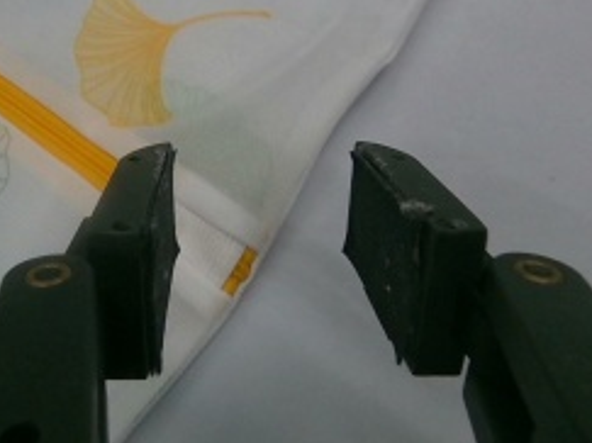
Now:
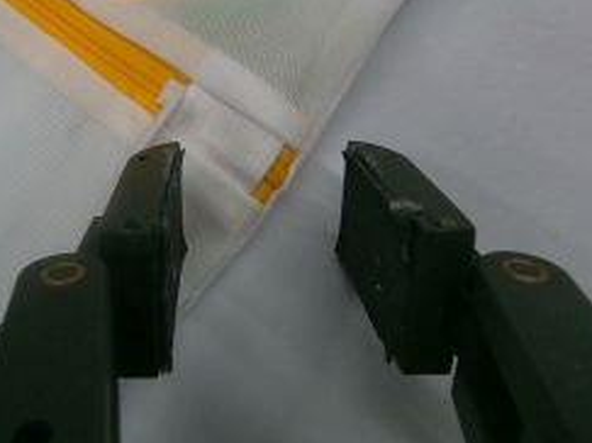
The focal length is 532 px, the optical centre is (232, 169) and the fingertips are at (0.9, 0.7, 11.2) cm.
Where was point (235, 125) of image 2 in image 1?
[205, 232]
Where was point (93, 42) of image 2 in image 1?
[96, 165]
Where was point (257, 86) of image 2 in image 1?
[222, 198]
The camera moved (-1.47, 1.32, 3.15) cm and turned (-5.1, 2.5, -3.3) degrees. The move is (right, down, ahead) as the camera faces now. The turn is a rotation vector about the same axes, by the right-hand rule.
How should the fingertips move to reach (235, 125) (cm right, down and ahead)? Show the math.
Same point in image 1: (205, 232)
Lens distortion: small
Corrected for the turn = (205, 232) rotated by (5.1, -2.5, 3.3) degrees = (180, 182)
Parallax in y = 182 - 125 = 57 px
Pixels from centre = 182 - 169 = 13 px
Depth = (focal length * move down - pixels from centre * move ahead) / parallax = (532 * 1.32 - 13 * 3.15) / 57 = (702.24 - 40.95) / 57 = 661.29 / 57 = 11.6 cm
Right of the camera = (x - centre x) * depth / focal length = (235 - 232) * 11.6 / 532 = 0.1 cm
Down from the camera = (y - centre y) * depth / focal length = (125 - 169) * 11.6 / 532 = -1.0 cm
From the fingertips = (right, down, depth) - fingertips = (0.1, -1.0, 11.6) - (0.9, 0.7, 11.2) = (-0.8, -1.7, 0.4) cm
Would the fingertips close on that exact spot? maybe
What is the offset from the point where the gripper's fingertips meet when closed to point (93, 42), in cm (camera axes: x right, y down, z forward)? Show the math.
Same point in image 1: (96, 165)
Lens distortion: small
Corrected for the turn = (96, 165) rotated by (5.1, -2.5, 3.3) degrees = (72, 109)
Parallax in y = 109 - 42 = 67 px
Pixels from centre = 109 - 169 = -60 px
Depth = (focal length * move down - pixels from centre * move ahead) / parallax = (532 * 1.32 - (-60) * 3.15) / 67 = (702.24 - (-189)) / 67 = 891.24 / 67 = 13.3 cm
Right of the camera = (x - centre x) * depth / focal length = (93 - 232) * 13.3 / 532 = -3.5 cm
Down from the camera = (y - centre y) * depth / focal length = (42 - 169) * 13.3 / 532 = -3.2 cm
From the fingertips = (right, down, depth) - fingertips = (-3.5, -3.2, 13.3) - (0.9, 0.7, 11.2) = (-4.4, -3.9, 2.1) cm
Would the fingertips close on that exact spot? no
